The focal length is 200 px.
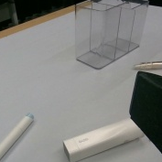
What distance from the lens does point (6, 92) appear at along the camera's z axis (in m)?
0.31

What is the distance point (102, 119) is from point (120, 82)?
9.1 cm

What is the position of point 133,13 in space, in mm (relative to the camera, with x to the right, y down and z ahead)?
(84, -112, 360)

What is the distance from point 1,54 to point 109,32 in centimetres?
23.9

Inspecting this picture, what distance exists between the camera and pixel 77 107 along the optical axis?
0.29 meters

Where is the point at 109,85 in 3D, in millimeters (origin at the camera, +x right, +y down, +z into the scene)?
(43, 8, 330)

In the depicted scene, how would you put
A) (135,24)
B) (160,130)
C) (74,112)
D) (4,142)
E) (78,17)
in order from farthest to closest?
(135,24) → (78,17) → (74,112) → (4,142) → (160,130)

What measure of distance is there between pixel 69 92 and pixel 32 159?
12.9 centimetres

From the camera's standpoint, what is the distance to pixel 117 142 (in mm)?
226

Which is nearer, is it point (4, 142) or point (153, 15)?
point (4, 142)

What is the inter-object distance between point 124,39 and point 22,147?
0.855ft

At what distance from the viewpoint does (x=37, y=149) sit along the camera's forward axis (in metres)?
0.23

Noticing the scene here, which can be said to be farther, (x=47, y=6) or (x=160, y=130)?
(x=47, y=6)

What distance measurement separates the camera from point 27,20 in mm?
2669

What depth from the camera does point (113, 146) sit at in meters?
0.23

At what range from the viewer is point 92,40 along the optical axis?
34.5 cm

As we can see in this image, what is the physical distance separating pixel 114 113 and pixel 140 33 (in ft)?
0.65

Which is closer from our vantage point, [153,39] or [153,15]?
[153,39]

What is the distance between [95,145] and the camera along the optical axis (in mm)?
216

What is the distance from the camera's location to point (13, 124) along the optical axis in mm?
257

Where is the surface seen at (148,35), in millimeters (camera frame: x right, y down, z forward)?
(144, -100, 479)

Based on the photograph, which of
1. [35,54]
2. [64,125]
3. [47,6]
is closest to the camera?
[64,125]

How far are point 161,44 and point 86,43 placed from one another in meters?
0.17
